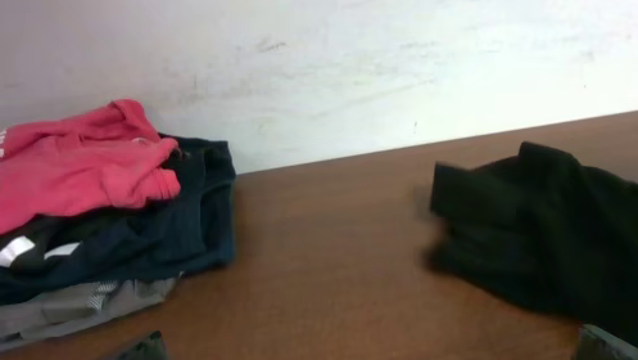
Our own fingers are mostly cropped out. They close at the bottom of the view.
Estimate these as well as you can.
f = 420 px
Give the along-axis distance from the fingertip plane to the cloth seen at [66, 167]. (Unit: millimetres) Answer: ~285 millimeters
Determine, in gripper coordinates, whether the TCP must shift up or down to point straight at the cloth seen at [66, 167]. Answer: down
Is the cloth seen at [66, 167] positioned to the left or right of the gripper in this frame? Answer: left
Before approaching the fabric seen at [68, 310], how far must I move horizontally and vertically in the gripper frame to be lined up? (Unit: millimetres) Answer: left by 258 millimeters, down by 163 millimeters
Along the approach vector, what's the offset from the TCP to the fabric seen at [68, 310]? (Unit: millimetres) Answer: ~202 millimeters
